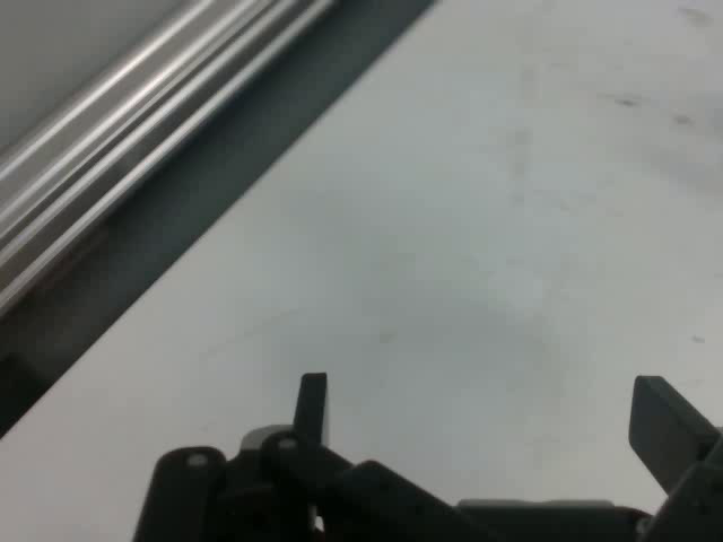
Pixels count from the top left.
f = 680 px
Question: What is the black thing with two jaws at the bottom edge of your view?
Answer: My gripper

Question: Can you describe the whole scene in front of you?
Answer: I'm looking at a mostly bare, white surface with a few dark smudges and marks on it. A shiny, ridged silver strip with a dark band beside it crosses the upper left corner. The black fingers of my gripper are open at the bottom.

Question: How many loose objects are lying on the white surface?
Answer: None

Question: Camera distance of the spot at pixel (639, 365)?
Answer: 0.351 metres

Question: If I drew a straight line from the spot at pixel (71, 98) to the spot at pixel (307, 338), how long would it be?
Answer: 0.199 metres

Question: For this image, determine the depth of the spot @ (136, 112).
Answer: 0.416 metres

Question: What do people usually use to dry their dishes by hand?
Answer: A dish towel

